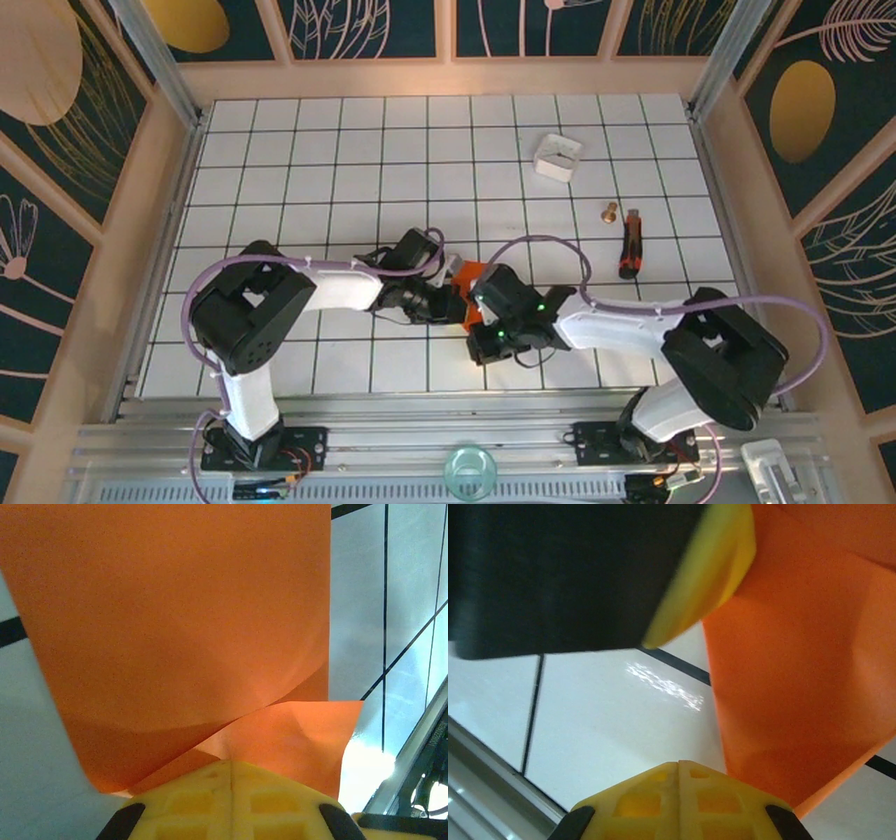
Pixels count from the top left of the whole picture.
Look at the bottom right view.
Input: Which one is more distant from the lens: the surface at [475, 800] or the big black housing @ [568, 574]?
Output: surface at [475, 800]
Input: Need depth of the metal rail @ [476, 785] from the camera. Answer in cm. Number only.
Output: 18.2
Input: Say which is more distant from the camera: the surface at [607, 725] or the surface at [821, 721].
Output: surface at [607, 725]
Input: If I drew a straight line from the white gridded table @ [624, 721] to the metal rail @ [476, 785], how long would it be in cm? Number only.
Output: 14.1
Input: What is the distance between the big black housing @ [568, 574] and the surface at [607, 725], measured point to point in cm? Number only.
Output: 8.2
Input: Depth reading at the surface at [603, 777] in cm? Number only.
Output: 12.5
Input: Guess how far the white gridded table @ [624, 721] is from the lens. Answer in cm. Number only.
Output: 11.3
